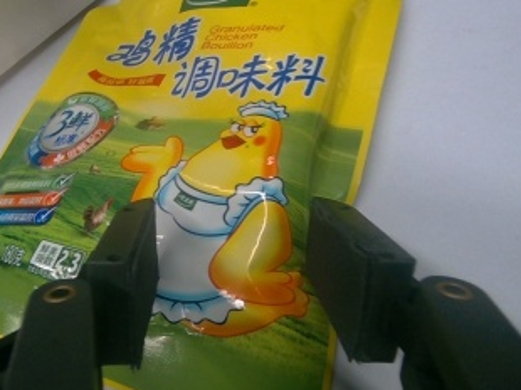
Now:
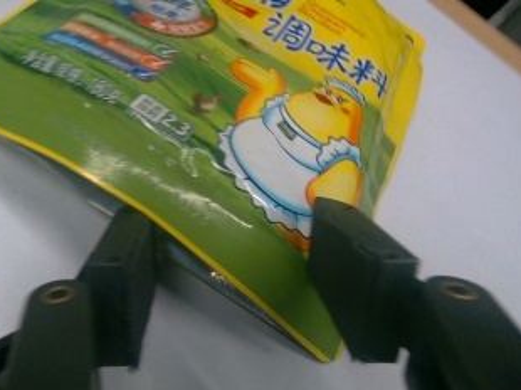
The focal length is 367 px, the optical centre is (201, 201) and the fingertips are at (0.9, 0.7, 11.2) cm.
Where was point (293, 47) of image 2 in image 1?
[203, 92]
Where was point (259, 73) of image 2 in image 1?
[153, 153]
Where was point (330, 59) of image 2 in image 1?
[244, 82]
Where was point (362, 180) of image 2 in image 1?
[287, 216]
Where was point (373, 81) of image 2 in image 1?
[299, 78]
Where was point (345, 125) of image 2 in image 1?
[257, 160]
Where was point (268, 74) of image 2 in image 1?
[163, 149]
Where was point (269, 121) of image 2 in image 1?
[164, 201]
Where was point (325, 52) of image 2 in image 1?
[237, 77]
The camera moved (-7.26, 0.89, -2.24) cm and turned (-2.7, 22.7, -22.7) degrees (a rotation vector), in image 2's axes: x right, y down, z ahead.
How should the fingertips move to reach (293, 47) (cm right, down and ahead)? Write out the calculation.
Same point in image 1: (203, 92)
Lens distortion: small
Corrected for the turn = (203, 92) rotated by (2.7, -22.7, 22.7) degrees = (104, 47)
Parallax in x = 104 − 293 = -189 px
Pixels from centre = 104 − 201 = -97 px
Depth = (focal length × move right − pixels from centre × move ahead) / parallax = (367 × (-7.26) − (-97) × (-2.24)) / (-189) = (-2664.42 − 217.28) / (-189) = -2881.7 / (-189) = 15.2 cm
Right of the camera = (x − centre x) × depth / focal length = (293 − 201) × 15.2 / 367 = 3.8 cm
Down from the camera = (y − centre y) × depth / focal length = (47 − 201) × 15.2 / 367 = -6.4 cm
From the fingertips = (right, down, depth) − fingertips = (3.8, -6.4, 15.2) − (0.9, 0.7, 11.2) = (2.9, -7.1, 4.0) cm
If I closed now, would that point be between the fingertips? no
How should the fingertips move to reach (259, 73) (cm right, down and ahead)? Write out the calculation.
Same point in image 1: (153, 153)
Lens distortion: small
Corrected for the turn = (153, 153) rotated by (2.7, -22.7, 22.7) degrees = (22, 80)
Parallax in x = 22 − 259 = -237 px
Pixels from centre = 22 − 201 = -179 px
Depth = (focal length × move right − pixels from centre × move ahead) / parallax = (367 × (-7.26) − (-179) × (-2.24)) / (-237) = (-2664.42 − 400.96) / (-237) = -3065.38 / (-237) = 12.9 cm
Right of the camera = (x − centre x) × depth / focal length = (259 − 201) × 12.9 / 367 = 2.0 cm
Down from the camera = (y − centre y) × depth / focal length = (73 − 201) × 12.9 / 367 = -4.5 cm
From the fingertips = (right, down, depth) − fingertips = (2.0, -4.5, 12.9) − (0.9, 0.7, 11.2) = (1.1, -5.2, 1.7) cm
If I closed now, would that point be between the fingertips? no
